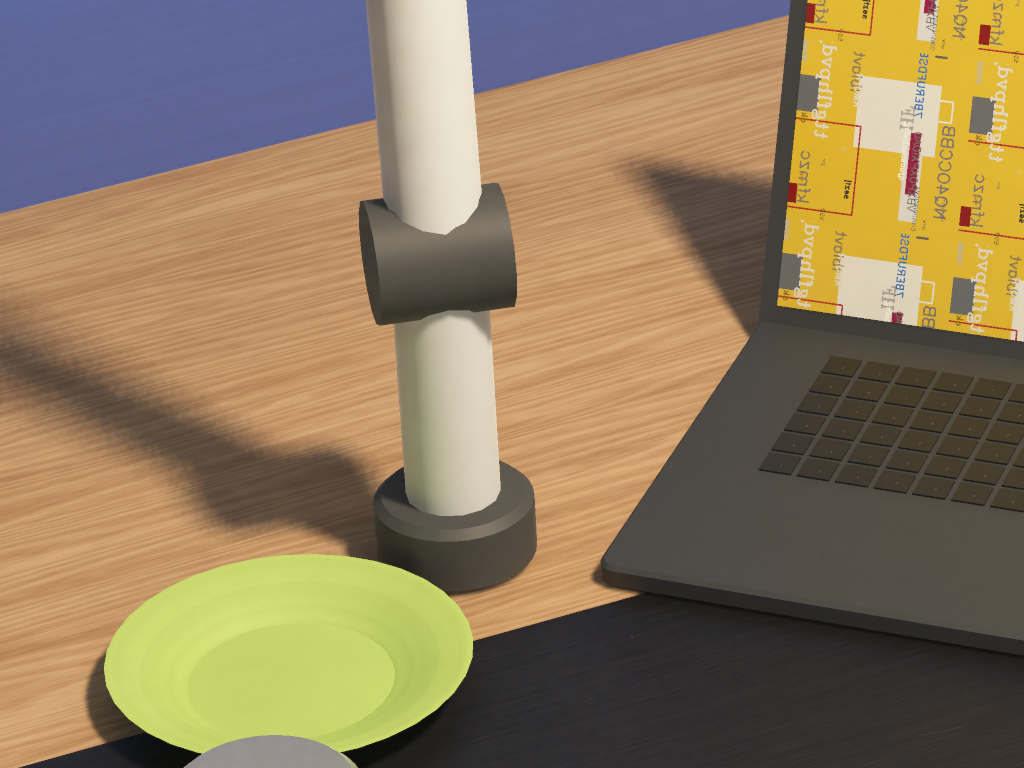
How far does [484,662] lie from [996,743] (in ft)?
0.781

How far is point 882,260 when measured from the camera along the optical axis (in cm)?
235.1

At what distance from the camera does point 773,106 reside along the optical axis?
2607 mm

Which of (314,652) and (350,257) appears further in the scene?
(350,257)

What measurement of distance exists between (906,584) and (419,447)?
0.231 metres

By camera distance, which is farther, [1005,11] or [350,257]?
[350,257]

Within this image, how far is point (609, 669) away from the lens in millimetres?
2139

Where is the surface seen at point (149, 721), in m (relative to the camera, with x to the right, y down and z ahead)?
(-0.159, 0.148, 2.092)

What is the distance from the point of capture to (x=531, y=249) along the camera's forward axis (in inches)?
97.66

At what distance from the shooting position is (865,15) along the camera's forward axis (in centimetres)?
233.7

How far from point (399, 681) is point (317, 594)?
77 millimetres

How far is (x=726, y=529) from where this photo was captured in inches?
87.10

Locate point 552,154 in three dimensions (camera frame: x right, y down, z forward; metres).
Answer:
(0.022, -0.124, 2.571)

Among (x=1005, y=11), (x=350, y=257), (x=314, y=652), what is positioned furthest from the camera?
(x=350, y=257)

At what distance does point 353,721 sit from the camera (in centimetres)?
210.6

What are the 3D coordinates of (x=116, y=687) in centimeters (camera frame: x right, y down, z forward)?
(-17.6, 13.5, 211.4)

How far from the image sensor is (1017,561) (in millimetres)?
2176

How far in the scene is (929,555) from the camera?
7.167 ft

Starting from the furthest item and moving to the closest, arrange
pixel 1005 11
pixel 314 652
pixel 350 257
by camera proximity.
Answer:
pixel 350 257 → pixel 1005 11 → pixel 314 652

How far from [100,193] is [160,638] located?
0.462m

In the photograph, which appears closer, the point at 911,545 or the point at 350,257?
the point at 911,545

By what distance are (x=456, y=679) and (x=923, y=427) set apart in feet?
0.996

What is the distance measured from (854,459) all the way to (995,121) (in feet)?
0.624
